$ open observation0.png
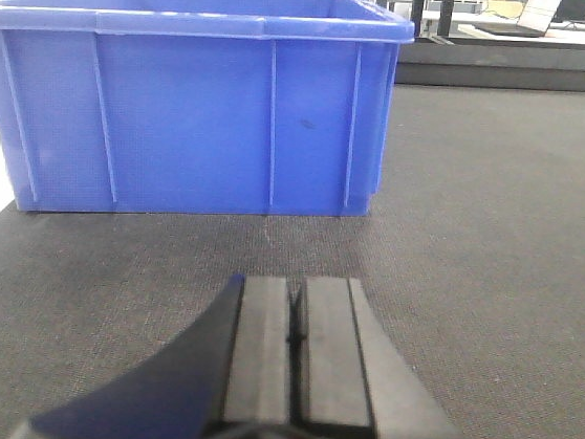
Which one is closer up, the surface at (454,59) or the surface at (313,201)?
The surface at (313,201).
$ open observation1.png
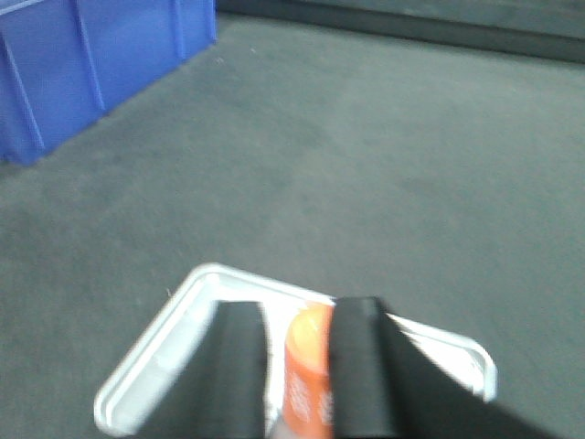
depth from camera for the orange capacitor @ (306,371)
9 in.
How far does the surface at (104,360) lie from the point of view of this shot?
13 in.
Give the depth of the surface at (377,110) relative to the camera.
25 in.
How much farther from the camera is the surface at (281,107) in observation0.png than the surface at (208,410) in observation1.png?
14 in.
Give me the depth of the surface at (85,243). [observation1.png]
16 in.
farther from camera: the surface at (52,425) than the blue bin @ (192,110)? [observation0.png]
Nope.
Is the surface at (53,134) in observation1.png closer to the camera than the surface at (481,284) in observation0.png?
Nope.
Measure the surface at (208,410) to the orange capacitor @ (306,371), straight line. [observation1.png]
7 in.
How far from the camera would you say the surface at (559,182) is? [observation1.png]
20 in.
